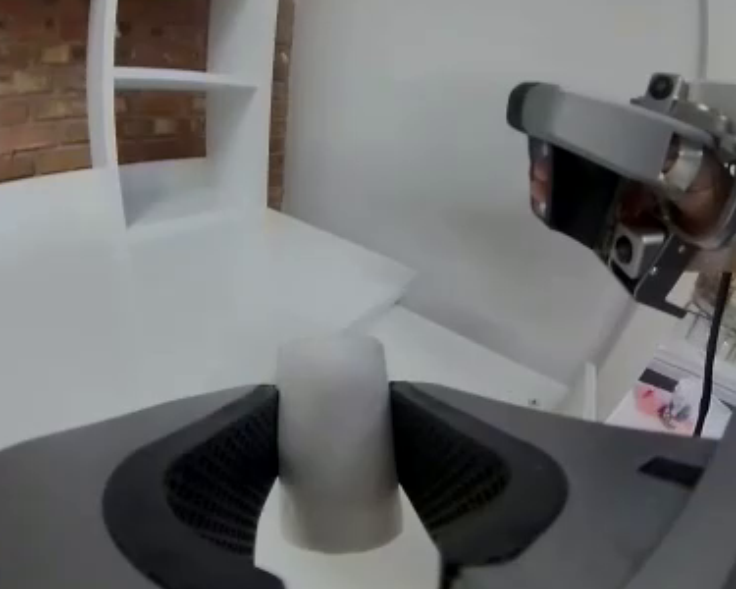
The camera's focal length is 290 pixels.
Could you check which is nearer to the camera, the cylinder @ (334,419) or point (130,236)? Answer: The cylinder @ (334,419).
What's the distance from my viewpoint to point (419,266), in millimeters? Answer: Approximately 817 mm.
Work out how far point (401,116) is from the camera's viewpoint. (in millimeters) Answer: Its depth is about 662 mm.
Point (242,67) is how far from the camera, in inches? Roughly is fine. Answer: I'd estimate 18 in.
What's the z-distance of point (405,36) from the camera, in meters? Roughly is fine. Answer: It's about 0.56 m away.
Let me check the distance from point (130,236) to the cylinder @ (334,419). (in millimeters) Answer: Looks like 469 mm.
